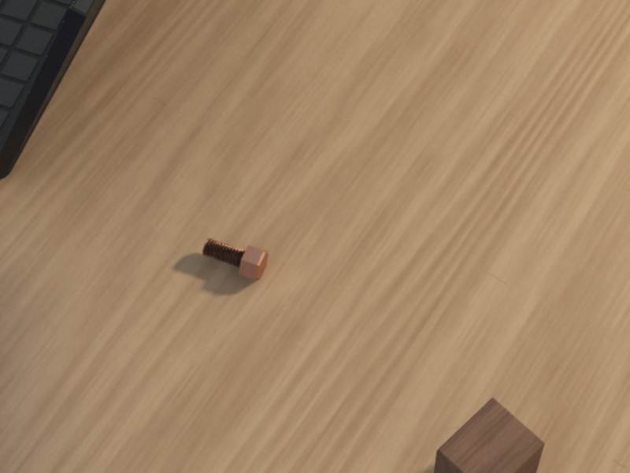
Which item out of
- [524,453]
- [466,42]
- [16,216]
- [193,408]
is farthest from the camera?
[466,42]

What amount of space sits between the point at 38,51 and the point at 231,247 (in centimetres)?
16.9

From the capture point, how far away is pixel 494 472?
0.711 meters

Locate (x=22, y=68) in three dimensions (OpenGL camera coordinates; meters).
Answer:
(-0.163, 0.094, -0.876)

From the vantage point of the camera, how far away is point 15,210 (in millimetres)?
845

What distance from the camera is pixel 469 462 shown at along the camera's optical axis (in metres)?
0.714

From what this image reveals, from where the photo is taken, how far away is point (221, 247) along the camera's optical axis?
2.686ft

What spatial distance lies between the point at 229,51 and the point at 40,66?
107mm

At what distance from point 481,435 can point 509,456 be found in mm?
16

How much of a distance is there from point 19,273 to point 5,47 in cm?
14.0

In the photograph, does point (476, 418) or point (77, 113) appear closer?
point (476, 418)

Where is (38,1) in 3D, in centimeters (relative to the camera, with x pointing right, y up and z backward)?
(-15.8, 13.5, -90.1)

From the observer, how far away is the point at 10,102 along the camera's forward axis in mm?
865

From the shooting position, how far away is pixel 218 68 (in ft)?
2.922

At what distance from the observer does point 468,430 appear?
72.2cm

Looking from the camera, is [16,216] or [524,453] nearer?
[524,453]

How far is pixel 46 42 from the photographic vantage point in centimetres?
88.5
